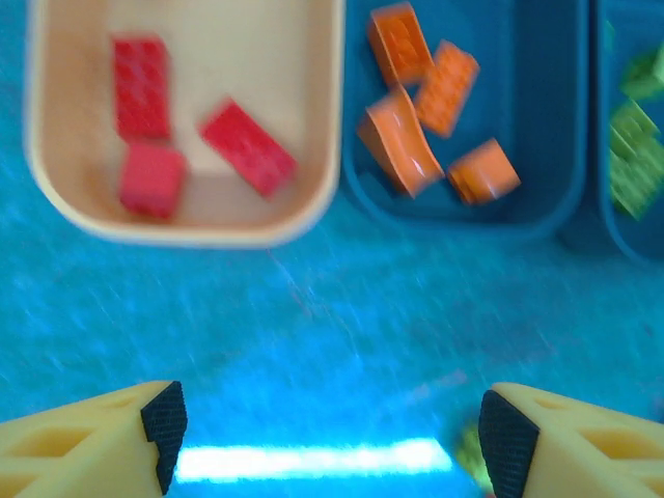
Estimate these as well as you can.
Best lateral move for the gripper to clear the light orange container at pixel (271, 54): right.
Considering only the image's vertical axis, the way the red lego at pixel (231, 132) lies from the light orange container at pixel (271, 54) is down.
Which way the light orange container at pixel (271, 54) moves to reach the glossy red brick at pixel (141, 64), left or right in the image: left.
